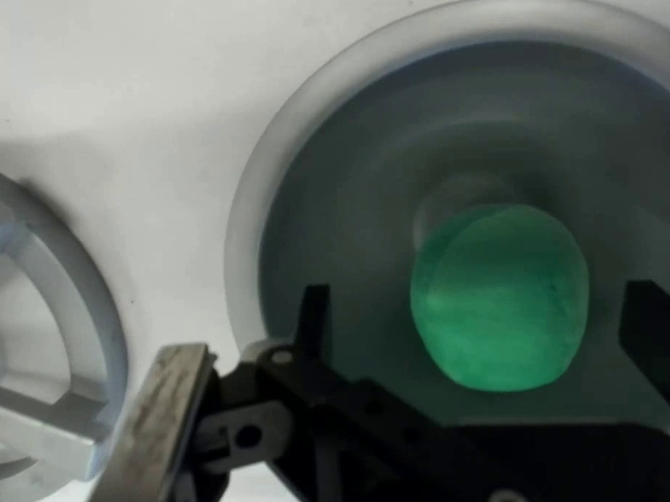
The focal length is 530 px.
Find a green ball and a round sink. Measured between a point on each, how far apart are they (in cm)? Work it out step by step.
Green ball: at (501, 301), depth ≈ 14.5 cm
Round sink: at (248, 224), depth ≈ 16.2 cm
Offset in the image plane ≈ 7.6 cm
Depth offset = 16.2 - 14.5 = 1.7 cm
Straight-line distance = sqrt(offset in the image plane^2 + depth offset^2) = sqrt(7.6^2 + 1.7^2) = 7.8 cm
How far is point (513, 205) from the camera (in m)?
0.152
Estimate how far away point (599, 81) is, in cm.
14.5
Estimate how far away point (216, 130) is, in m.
0.156
